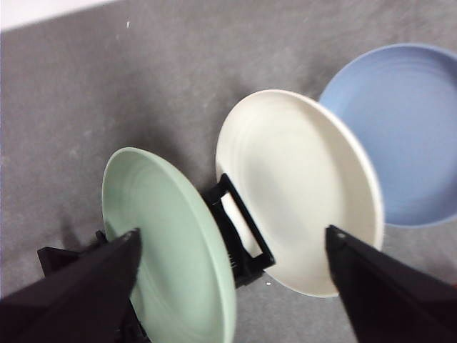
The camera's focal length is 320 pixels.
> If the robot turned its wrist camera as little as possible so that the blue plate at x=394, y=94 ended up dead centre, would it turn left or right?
right
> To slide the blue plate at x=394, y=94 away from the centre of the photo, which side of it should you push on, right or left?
left
